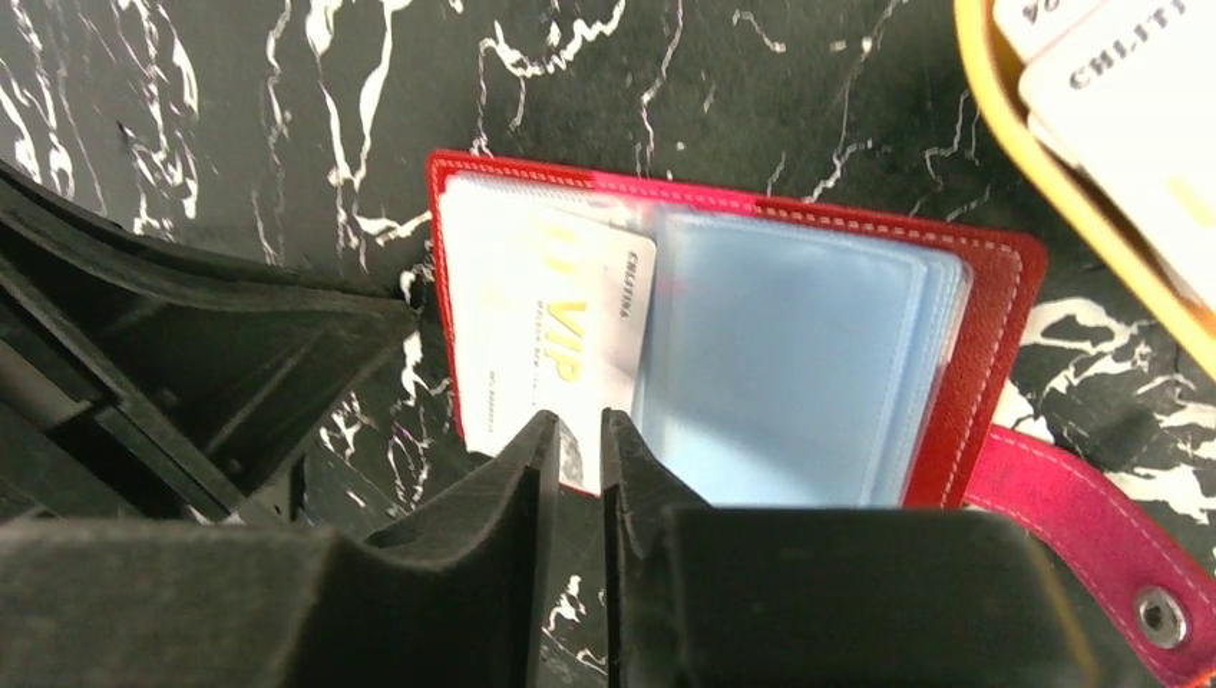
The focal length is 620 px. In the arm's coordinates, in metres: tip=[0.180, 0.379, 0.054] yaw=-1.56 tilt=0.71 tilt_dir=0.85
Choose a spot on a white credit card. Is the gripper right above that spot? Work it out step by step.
White credit card: at (1116, 96)
Where the gripper would land: (633, 380)
Gap right in the image ≈ 0.086 m
Gap up in the image ≈ 0.074 m
Image right, in the arm's axes = (cos(yaw), sin(yaw)) = (cos(-1.56), sin(-1.56)) = (0.011, -1.000)
Image up, in the arm's axes = (-sin(yaw), cos(yaw)) = (1.000, 0.011)
Move = gap right * image right + gap up * image up = 0.086 * (0.011, -1.000) + 0.074 * (1.000, 0.011) = (0.075, -0.085) m
Target = tip + move = (0.180, 0.379) + (0.075, -0.085) = (0.255, 0.294) m
Distance to move = sqrt(0.075^2 + (-0.085)^2) = 0.113 m
Lined up (within 0.02 m)? 0.113 >= 0.02, so no
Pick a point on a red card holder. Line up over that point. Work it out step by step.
Red card holder: at (1003, 257)
Where the gripper would land: (633, 380)
Gap right in the image ≈ 0.078 m
Gap up in the image ≈ 0.044 m
Image right, in the arm's axes = (cos(yaw), sin(yaw)) = (cos(-1.56), sin(-1.56)) = (0.011, -1.000)
Image up, in the arm's axes = (-sin(yaw), cos(yaw)) = (1.000, 0.011)
Move = gap right * image right + gap up * image up = 0.078 * (0.011, -1.000) + 0.044 * (1.000, 0.011) = (0.045, -0.078) m
Target = tip + move = (0.180, 0.379) + (0.045, -0.078) = (0.225, 0.301) m
Distance to move = sqrt(0.045^2 + (-0.078)^2) = 0.090 m
Lined up before the move (within 0.02 m)? 0.090 >= 0.02, so no
